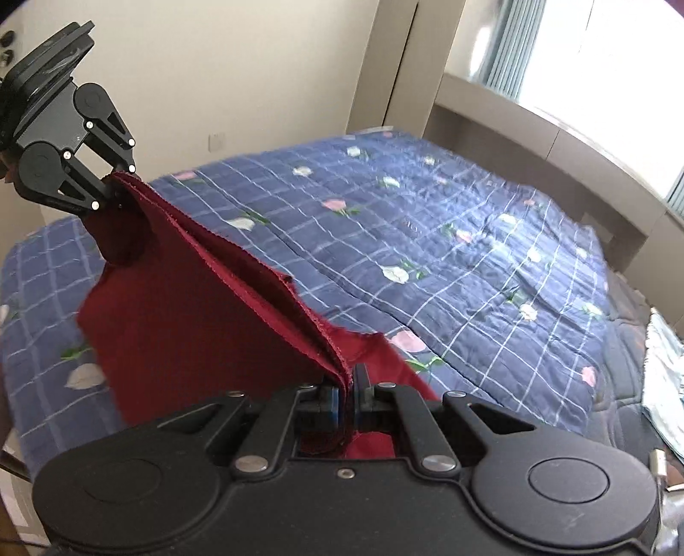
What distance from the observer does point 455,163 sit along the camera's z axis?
3.435ft

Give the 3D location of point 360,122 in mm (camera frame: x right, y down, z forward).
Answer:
(83, -1095, 1845)

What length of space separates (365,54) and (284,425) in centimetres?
211.2

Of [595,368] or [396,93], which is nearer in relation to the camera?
[595,368]

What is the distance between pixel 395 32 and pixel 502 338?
5.951ft

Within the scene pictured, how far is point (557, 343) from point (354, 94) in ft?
6.210

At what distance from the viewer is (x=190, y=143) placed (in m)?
1.222

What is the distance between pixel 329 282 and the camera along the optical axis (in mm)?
483

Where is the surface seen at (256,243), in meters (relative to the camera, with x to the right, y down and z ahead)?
(-0.149, -0.083, 0.508)

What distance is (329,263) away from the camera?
51.4 cm

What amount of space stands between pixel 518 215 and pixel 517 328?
50.3 cm

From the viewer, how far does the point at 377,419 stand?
0.307 ft

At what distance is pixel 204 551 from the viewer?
3.2cm

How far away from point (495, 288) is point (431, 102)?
4.646 ft

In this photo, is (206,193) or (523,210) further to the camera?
(523,210)

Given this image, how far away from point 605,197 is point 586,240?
59.6 centimetres

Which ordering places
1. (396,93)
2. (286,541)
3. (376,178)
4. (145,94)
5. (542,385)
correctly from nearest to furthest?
(286,541), (542,385), (376,178), (145,94), (396,93)

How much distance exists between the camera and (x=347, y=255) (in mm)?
538

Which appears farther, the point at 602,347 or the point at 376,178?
the point at 376,178

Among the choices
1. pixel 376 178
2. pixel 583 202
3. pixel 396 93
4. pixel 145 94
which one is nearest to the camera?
pixel 376 178

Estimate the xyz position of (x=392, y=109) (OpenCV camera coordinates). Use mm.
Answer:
(269, -1088, 1656)

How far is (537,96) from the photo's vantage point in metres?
1.406

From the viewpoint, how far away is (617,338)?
59.6 cm
